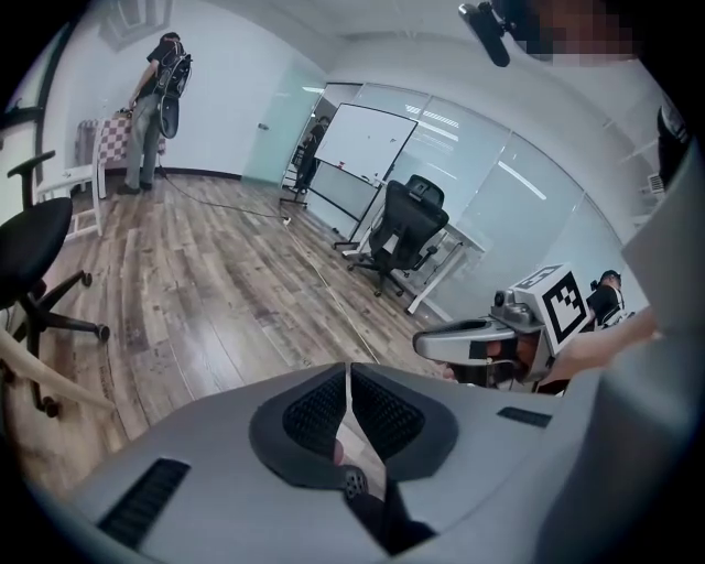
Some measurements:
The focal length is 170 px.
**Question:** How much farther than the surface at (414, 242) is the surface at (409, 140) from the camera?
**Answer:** Approx. 1.2 feet.

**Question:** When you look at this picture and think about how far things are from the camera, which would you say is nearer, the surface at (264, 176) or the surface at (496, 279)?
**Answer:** The surface at (496, 279).

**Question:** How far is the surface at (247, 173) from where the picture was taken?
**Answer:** Approx. 7.7 feet.

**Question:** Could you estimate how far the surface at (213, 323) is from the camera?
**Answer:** Approx. 2.0 feet.

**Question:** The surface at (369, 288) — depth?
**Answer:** Approx. 5.2 feet.

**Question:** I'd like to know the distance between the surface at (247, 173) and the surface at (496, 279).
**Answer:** Approx. 13.0 feet.

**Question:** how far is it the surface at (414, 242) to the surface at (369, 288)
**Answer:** Approx. 1.9 feet.

